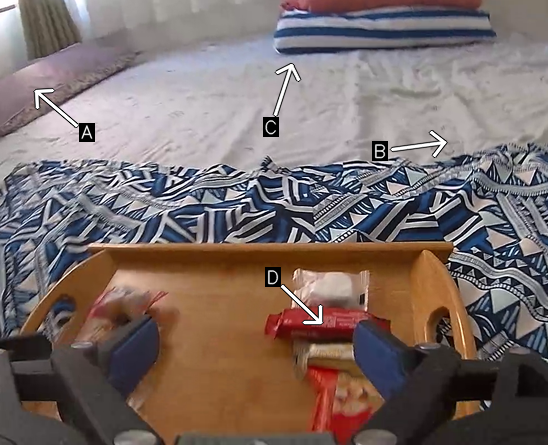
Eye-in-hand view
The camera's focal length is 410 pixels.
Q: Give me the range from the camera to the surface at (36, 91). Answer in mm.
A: 1173mm
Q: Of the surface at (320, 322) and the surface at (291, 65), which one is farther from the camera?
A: The surface at (291, 65)
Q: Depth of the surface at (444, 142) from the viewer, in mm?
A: 557mm
